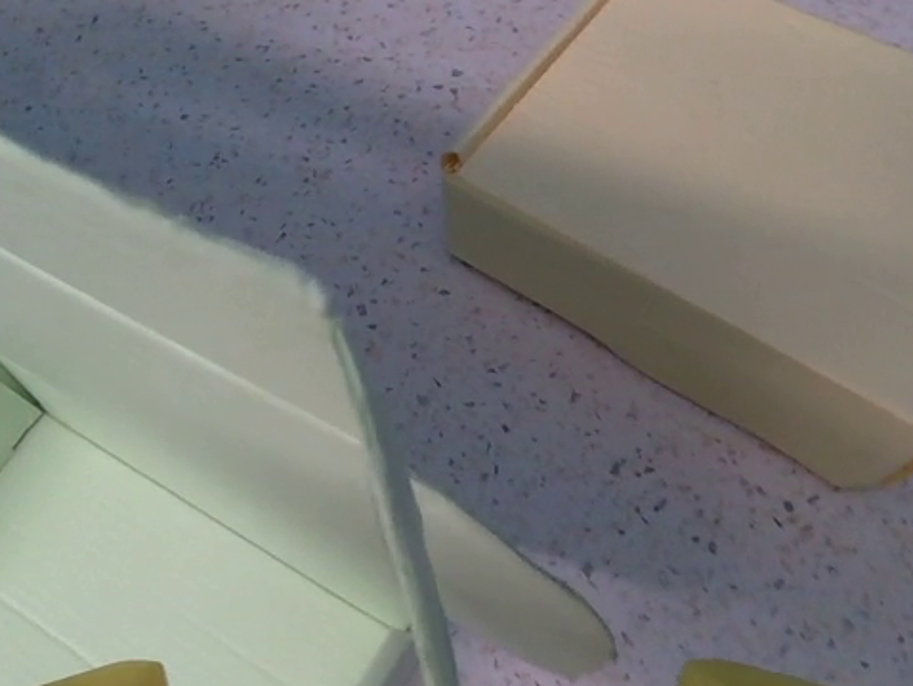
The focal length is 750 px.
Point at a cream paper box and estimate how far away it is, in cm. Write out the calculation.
Pixel: (764, 201)
Edges: (661, 380), (861, 37)
Size in the image = sqrt((861 - 661)^2 + (380 - 37)^2) = 397 px
Physical size ≈ 11.2 cm
Depth = focal length * physical size / size in the image = 750 * 11.2 / 397 = 21.2 cm
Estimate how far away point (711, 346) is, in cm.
19.7
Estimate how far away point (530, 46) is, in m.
0.284
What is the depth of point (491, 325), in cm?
24.3
